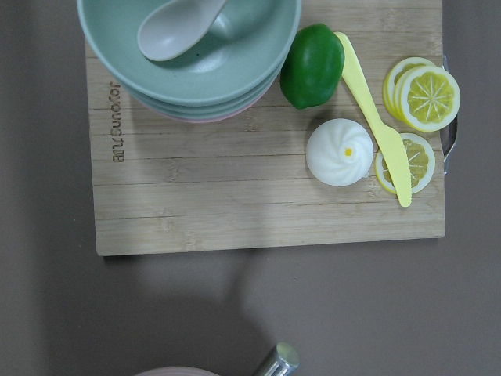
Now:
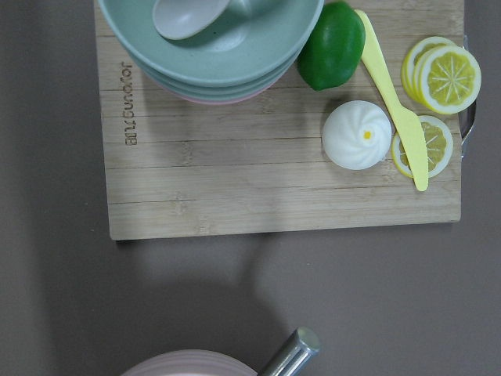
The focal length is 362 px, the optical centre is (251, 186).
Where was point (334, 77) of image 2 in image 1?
[315, 96]
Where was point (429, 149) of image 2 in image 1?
[411, 165]
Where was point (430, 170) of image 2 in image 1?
[413, 186]
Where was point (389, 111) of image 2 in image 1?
[371, 129]
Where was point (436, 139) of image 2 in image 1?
[418, 155]
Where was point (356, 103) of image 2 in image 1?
[338, 121]
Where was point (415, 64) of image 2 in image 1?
[395, 83]
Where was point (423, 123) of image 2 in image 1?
[404, 140]
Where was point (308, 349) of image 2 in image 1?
[286, 365]
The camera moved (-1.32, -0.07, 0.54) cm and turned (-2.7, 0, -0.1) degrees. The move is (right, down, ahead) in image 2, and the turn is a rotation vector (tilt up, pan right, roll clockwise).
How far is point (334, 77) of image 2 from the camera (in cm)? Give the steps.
Match in image 1: (315, 96)
Lens distortion: small
Corrected for the turn = (315, 96) rotated by (2.7, 0, 0.1) degrees = (316, 78)
Parallax in x = 316 - 334 = -18 px
Pixels from centre = 316 - 251 = 65 px
Depth = (focal length × move right - pixels from centre × move ahead) / parallax = (362 × (-1.32) - 65 × 0.54) / (-18) = (-477.84 - 35.1) / (-18) = -512.94 / (-18) = 28.5 cm
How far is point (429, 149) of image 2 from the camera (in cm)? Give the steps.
Match in image 1: (411, 165)
Lens distortion: small
Corrected for the turn = (411, 165) rotated by (2.7, 0, 0.1) degrees = (412, 148)
Parallax in x = 412 - 429 = -17 px
Pixels from centre = 412 - 251 = 161 px
Depth = (focal length × move right - pixels from centre × move ahead) / parallax = (362 × (-1.32) - 161 × 0.54) / (-17) = (-477.84 - 86.94) / (-17) = -564.78 / (-17) = 33.2 cm
